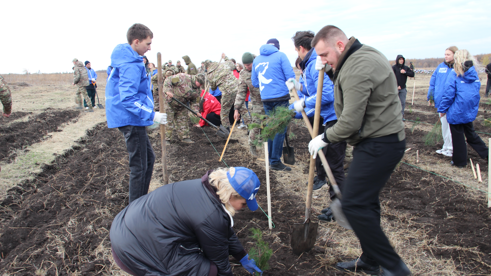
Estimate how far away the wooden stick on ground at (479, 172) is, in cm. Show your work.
Edges: (477, 163), (480, 182)
Physical span ≈ 30.2 cm
Apparent span = √((480 − 477)² + (182 − 163)²) = 19 px
Focal length ≈ 270 px
Distance = focal length × physical span ÷ apparent span = 270 × 30.2 ÷ 19 = 429.2 cm
